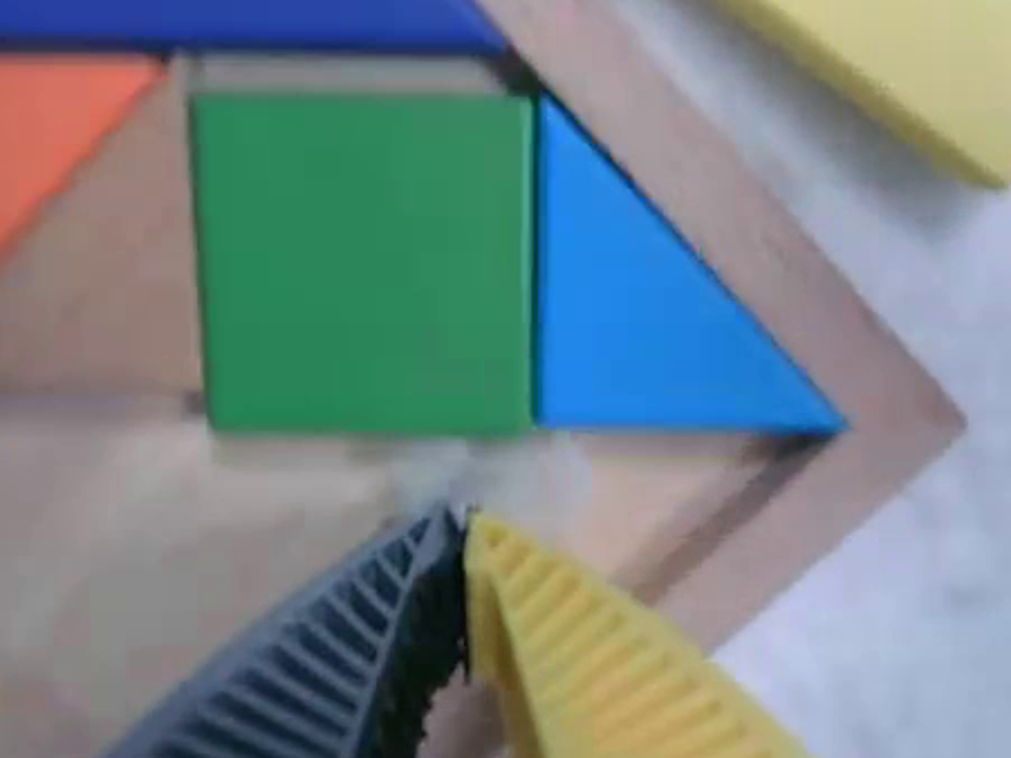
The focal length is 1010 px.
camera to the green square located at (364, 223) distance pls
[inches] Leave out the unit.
4.1
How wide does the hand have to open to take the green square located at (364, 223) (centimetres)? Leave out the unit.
3.5
